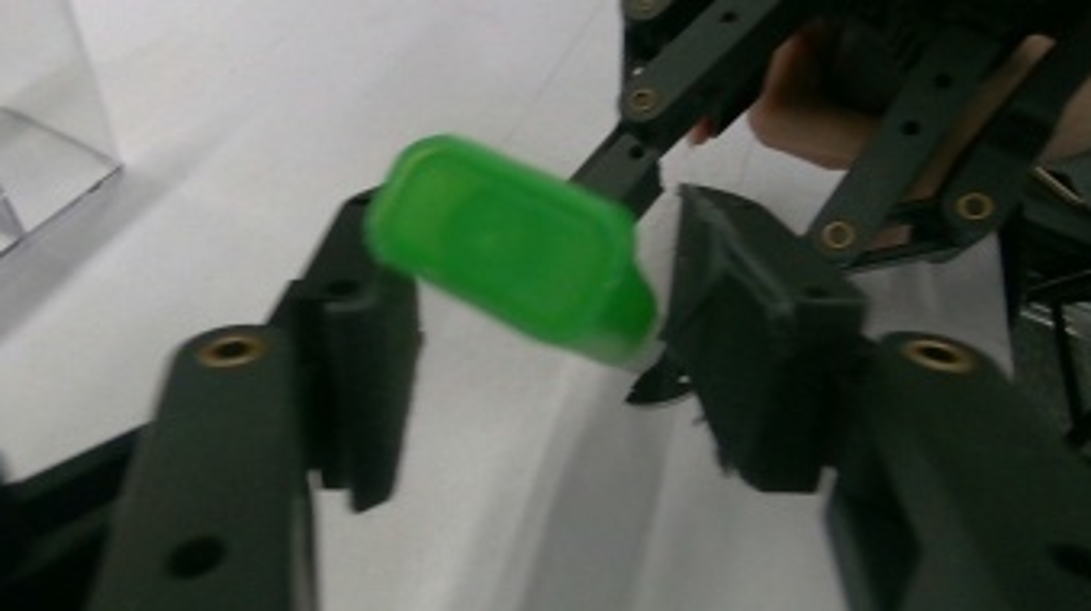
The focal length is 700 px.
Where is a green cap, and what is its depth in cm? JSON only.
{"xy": [510, 246], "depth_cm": 7.9}
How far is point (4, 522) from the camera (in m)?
0.061
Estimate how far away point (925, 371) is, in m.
0.077
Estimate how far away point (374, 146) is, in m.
0.264
